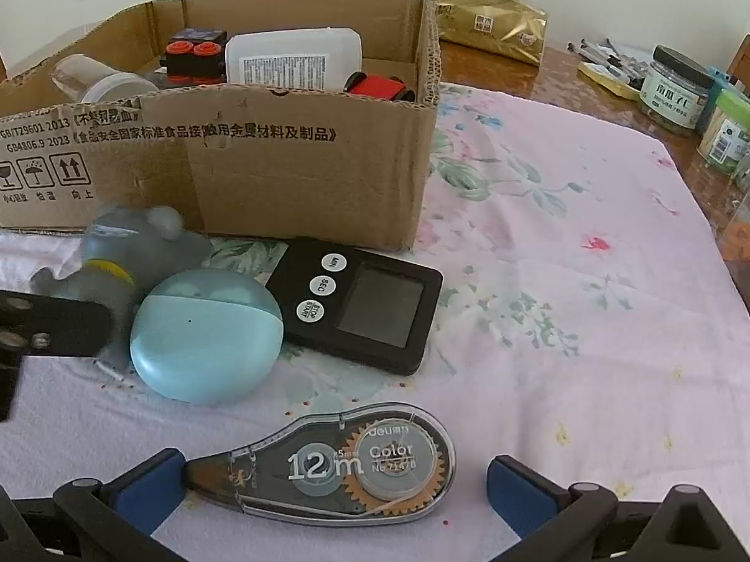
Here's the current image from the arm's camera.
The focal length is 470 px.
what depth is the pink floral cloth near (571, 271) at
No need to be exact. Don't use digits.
twenty-one centimetres
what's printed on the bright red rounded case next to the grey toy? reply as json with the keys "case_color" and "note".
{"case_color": "light blue", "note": "the rounded case next to the grey toy is light blue, not red, and no printing shows on it"}
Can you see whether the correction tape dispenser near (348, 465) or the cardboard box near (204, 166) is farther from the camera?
the cardboard box
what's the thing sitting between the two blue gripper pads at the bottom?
a deli correction tape
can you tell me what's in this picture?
a robot gripper is over a table with a floral cloth, where a correction tape, a black digital timer, a light blue rounded case and a grey toy sit in front of an open cardboard box of odds and ends.
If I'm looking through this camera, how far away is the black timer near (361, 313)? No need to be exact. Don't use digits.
eighteen centimetres
